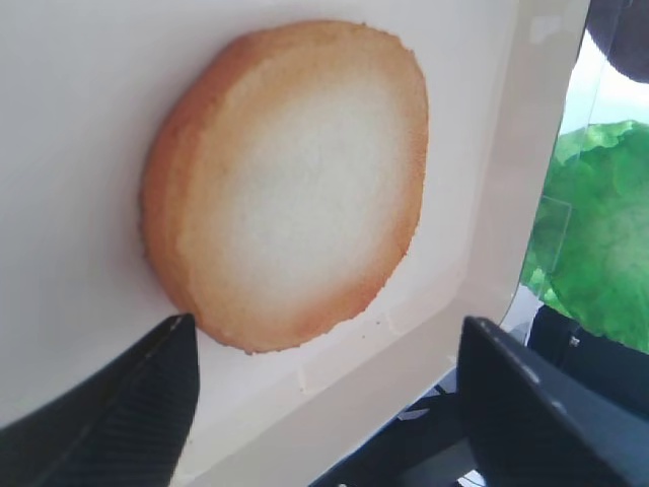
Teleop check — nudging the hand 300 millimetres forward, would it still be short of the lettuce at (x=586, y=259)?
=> No
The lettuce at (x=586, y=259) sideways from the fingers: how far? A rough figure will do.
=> Right by 14 centimetres
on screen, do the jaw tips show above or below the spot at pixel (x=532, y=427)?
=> Above
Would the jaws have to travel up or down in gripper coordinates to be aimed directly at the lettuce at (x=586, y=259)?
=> Down
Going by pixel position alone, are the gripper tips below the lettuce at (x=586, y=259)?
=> Yes
